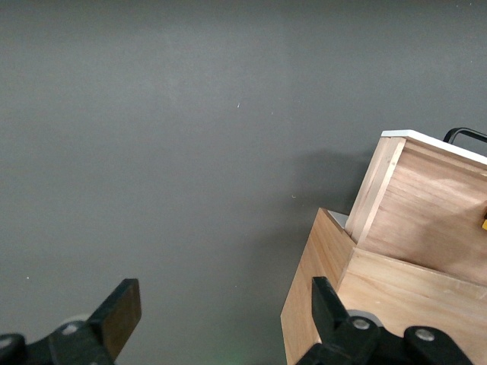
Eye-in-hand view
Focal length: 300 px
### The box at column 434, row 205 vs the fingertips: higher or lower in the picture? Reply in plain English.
The box at column 434, row 205 is higher in the picture.

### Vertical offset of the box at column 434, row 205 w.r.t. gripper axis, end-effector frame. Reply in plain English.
You need 0.5 cm up.

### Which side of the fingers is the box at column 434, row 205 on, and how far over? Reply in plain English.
30.5 cm to the right, roughly.

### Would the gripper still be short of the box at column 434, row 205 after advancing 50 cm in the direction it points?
nope

